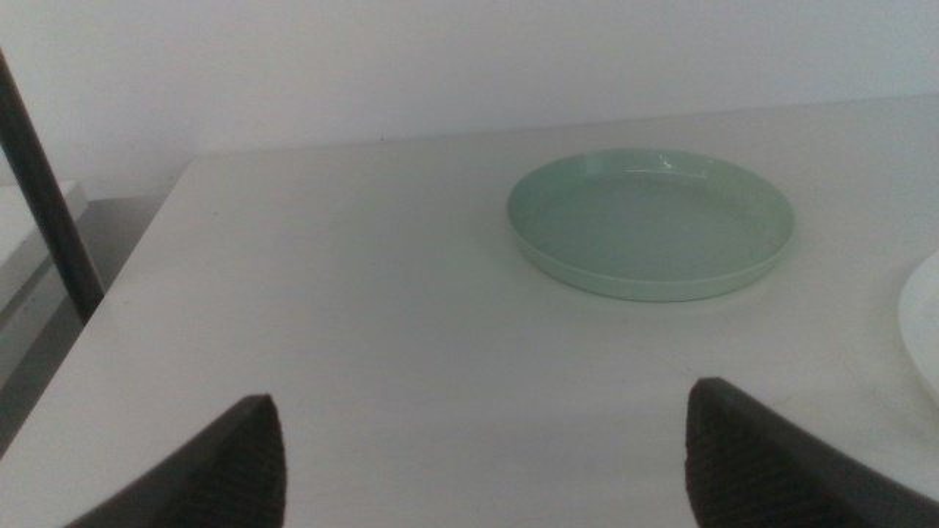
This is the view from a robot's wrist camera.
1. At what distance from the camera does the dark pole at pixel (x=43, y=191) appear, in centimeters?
roughly 39.4 cm
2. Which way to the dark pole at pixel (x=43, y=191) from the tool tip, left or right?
left
